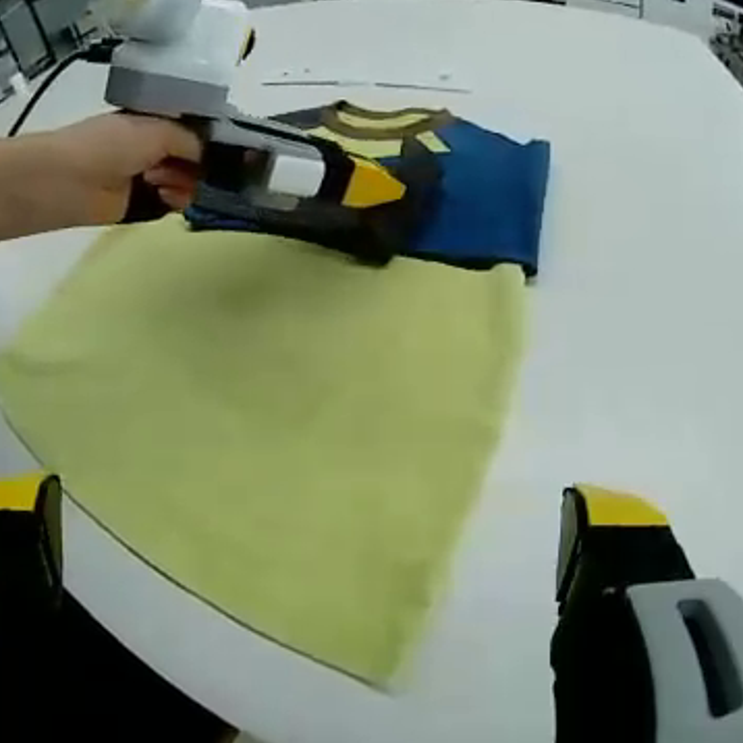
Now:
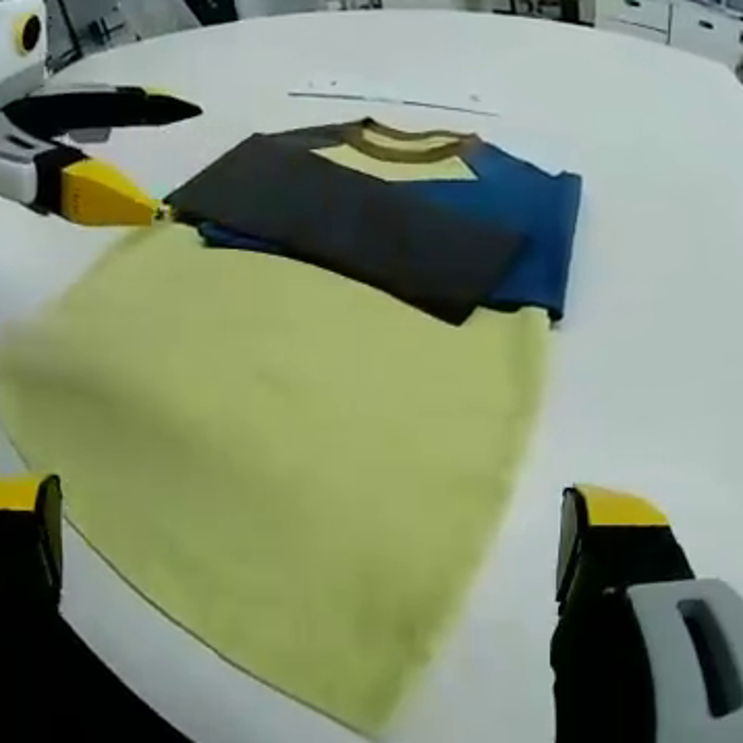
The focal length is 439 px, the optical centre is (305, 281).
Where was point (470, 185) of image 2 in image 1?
[442, 157]
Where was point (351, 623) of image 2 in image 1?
[353, 574]
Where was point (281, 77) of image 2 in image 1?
[255, 69]
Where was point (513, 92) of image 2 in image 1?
[483, 69]
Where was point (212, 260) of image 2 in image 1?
[198, 242]
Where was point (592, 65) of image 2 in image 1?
[561, 40]
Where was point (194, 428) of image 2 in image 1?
[189, 399]
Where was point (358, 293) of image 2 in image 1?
[339, 263]
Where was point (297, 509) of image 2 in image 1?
[293, 467]
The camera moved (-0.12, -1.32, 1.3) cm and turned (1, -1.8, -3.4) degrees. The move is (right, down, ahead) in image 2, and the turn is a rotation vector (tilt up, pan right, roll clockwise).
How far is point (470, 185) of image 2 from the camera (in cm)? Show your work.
Same point in image 1: (442, 157)
Lens distortion: too large to triangulate
Depth ≈ 33.2 cm
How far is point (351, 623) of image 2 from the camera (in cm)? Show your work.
Same point in image 1: (353, 574)
Lens distortion: too large to triangulate
Depth ≈ 14.2 cm
